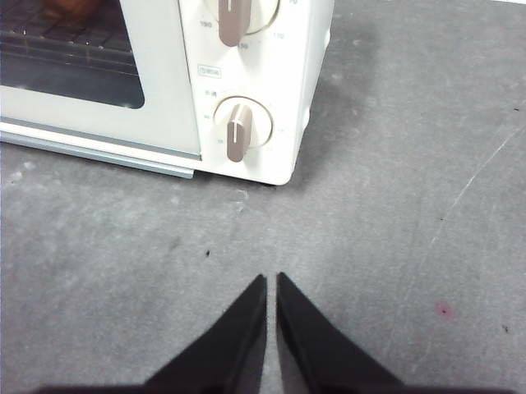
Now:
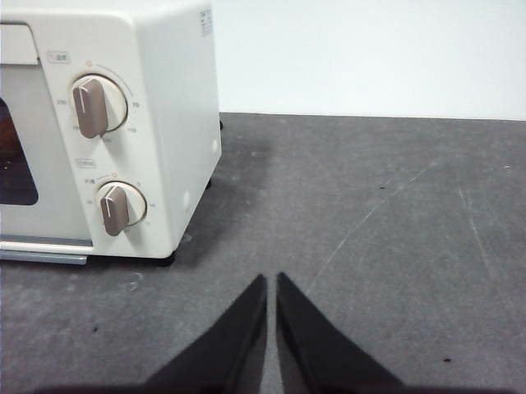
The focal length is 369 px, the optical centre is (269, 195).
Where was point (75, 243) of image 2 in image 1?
[182, 155]
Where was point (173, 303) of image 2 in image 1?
[284, 233]
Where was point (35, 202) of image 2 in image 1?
[141, 106]
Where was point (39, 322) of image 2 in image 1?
[148, 236]
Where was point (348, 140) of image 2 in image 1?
[473, 35]
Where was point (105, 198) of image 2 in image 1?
[234, 121]
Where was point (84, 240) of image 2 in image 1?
[193, 155]
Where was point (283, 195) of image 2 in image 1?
[395, 107]
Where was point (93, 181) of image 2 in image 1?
[215, 94]
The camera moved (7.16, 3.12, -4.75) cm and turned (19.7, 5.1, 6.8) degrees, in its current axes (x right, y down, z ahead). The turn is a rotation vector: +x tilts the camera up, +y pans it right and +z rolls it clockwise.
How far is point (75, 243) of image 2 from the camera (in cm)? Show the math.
In image 1: (182, 155)
Lens distortion: small
With the camera's turn undone = (182, 155) rotated by (-19.7, -5.1, -6.8) degrees = (147, 298)
Disparity in x = 147 - 75 = 72 px
Pixels from centre = 147 - 269 = -122 px
Depth = (focal length * move right - pixels from centre * move ahead) / disparity = (369 * 7.16 - (-122) * (-4.75)) / 72 = (2642.04 - 579.5) / 72 = 2062.54 / 72 = 28.6 cm
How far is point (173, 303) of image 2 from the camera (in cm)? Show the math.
In image 1: (284, 233)
Lens distortion: small
With the camera's turn undone = (284, 233) rotated by (-19.7, -5.1, -6.8) degrees = (264, 371)
Disparity in x = 264 - 173 = 91 px
Pixels from centre = 264 - 269 = -5 px
Depth = (focal length * move right - pixels from centre * move ahead) / disparity = (369 * 7.16 - (-5) * (-4.75)) / 91 = (2642.04 - 23.75) / 91 = 2618.29 / 91 = 28.8 cm
